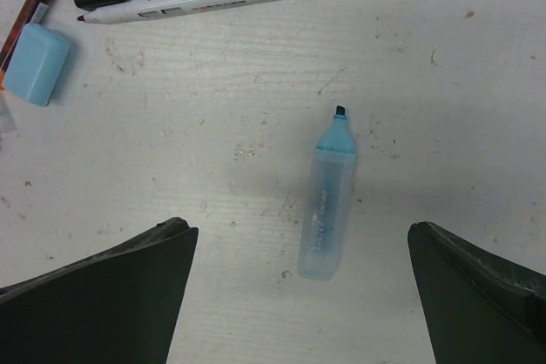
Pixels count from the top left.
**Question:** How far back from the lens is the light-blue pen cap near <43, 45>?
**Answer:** The depth is 7.9 in.

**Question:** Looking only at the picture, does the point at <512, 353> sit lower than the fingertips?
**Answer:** Yes.

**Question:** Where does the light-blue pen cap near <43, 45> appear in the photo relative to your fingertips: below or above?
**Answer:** The light-blue pen cap near <43, 45> appears above the fingertips in the photo.

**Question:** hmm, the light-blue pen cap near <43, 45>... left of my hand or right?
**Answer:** Should be left.

